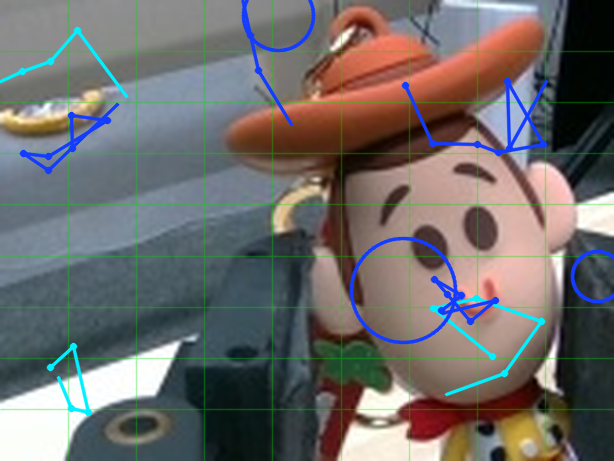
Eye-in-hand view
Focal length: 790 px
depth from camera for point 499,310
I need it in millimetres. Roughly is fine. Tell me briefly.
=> The depth of point 499,310 is 92 millimeters.
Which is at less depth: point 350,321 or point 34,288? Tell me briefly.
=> Looking at point 350,321 and point 34,288, what sits nearer the lens is point 350,321.
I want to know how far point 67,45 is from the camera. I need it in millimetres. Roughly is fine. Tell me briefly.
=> The distance between the lens and point 67,45 is 1313 millimeters.
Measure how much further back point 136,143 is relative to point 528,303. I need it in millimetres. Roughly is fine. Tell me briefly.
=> Behind point 528,303, at a greater camera distance, sits point 136,143, by 1791 millimeters.
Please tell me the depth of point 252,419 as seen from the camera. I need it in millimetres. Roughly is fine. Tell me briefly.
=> From where the picture was taken, point 252,419 is about 74 millimeters away.
